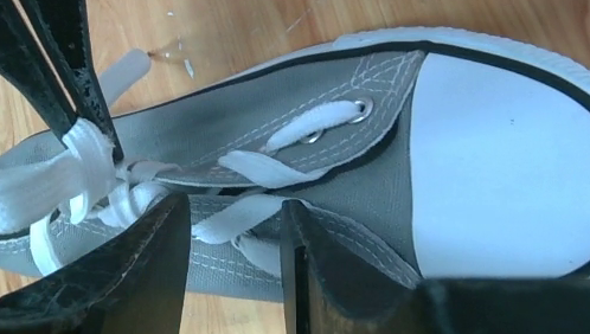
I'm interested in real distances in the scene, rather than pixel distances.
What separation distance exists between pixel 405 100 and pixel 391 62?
15 millimetres

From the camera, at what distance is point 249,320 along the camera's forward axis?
0.707 feet

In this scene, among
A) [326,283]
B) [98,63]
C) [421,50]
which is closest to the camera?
[326,283]

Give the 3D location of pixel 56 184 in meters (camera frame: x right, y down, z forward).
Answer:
(-0.065, 0.005, 0.133)

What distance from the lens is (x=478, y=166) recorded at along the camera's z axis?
0.446 feet

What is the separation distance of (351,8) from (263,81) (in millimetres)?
46

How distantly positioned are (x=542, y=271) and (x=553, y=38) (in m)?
0.077

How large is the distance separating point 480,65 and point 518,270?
5.5 centimetres

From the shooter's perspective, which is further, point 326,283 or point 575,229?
point 575,229

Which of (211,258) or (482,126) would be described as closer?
(482,126)

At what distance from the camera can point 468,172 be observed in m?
0.137

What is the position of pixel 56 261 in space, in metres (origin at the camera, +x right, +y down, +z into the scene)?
(-0.085, 0.033, 0.175)

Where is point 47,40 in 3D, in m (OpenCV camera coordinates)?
(-0.059, -0.030, 0.116)

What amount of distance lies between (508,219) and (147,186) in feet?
0.334

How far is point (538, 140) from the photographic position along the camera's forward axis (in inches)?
5.15

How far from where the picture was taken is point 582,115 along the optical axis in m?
0.128

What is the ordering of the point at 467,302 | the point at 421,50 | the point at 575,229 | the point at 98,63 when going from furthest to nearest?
the point at 98,63 > the point at 421,50 > the point at 575,229 > the point at 467,302

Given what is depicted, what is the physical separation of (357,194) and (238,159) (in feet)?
0.126

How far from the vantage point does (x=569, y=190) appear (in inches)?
5.08

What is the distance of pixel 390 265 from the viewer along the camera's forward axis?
14.0 centimetres

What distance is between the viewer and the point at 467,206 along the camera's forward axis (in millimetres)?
137

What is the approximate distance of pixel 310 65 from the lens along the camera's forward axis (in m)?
0.168
